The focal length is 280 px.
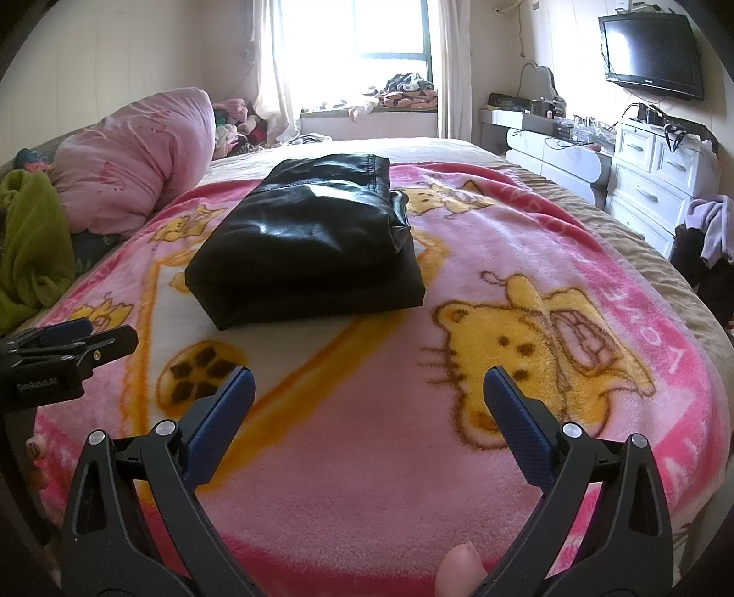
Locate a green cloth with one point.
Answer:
(32,239)

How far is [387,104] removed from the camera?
94.05 inches

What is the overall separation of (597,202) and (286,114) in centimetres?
260.0

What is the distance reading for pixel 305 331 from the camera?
0.806 feet

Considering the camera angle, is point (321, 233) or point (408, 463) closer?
point (408, 463)

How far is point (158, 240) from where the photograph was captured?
1.646 ft

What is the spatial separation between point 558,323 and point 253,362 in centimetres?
28.0

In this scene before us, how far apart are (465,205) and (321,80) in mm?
2959

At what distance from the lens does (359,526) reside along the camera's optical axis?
112 mm

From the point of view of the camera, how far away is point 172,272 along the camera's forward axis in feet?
1.20

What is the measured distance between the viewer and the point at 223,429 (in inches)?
3.13

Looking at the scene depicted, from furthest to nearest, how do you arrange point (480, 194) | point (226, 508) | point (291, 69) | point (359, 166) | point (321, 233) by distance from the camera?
1. point (291, 69)
2. point (480, 194)
3. point (359, 166)
4. point (321, 233)
5. point (226, 508)

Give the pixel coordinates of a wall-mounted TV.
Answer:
(651,50)

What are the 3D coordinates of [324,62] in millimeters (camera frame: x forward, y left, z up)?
(2290, 462, 2500)

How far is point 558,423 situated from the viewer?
2.68 inches

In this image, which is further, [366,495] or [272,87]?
[272,87]

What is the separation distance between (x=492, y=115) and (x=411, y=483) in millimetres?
2890

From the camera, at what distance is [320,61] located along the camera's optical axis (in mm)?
2276

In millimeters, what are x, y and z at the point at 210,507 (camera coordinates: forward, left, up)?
(113, 94, -129)
